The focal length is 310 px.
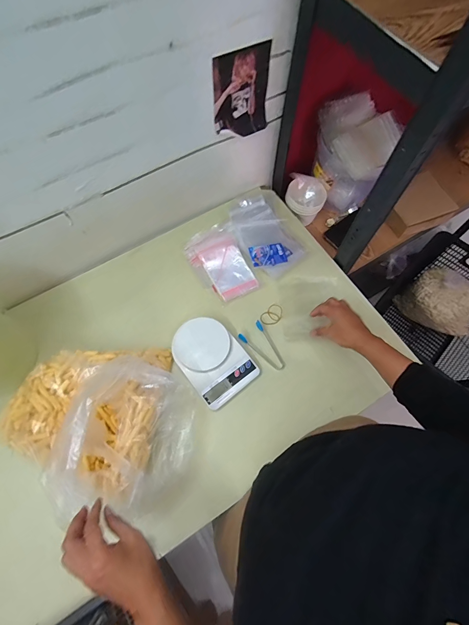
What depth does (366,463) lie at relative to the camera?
0.959 feet

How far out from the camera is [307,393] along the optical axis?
657mm

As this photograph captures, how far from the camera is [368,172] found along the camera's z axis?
0.724 m

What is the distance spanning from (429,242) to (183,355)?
130.5 centimetres

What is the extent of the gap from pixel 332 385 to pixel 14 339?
26.18 inches

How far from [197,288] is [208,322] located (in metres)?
0.114

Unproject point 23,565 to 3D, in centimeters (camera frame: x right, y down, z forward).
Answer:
(-41.1, 49.4, 61.3)

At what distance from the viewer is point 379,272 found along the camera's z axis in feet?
4.640

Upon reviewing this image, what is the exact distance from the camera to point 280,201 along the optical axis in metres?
0.842

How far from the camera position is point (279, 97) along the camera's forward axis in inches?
25.39

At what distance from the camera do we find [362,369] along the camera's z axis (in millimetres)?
686

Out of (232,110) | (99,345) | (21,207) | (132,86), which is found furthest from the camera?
(99,345)

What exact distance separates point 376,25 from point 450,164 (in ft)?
2.508

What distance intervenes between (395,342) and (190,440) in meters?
0.491

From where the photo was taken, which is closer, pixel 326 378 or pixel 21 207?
pixel 21 207

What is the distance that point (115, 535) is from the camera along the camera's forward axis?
41.9cm

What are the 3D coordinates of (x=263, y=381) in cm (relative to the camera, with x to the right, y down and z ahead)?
(6.1, 14.6, 66.3)

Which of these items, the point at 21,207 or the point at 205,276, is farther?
the point at 205,276

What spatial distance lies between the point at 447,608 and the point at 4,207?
71.8 cm

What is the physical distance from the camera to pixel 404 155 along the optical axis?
1.586 ft

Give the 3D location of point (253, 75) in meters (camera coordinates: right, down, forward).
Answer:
(0.034, -0.431, 0.571)

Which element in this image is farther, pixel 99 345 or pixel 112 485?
pixel 99 345

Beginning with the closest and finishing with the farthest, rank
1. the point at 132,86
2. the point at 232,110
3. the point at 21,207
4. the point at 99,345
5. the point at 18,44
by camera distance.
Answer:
1. the point at 18,44
2. the point at 132,86
3. the point at 21,207
4. the point at 232,110
5. the point at 99,345
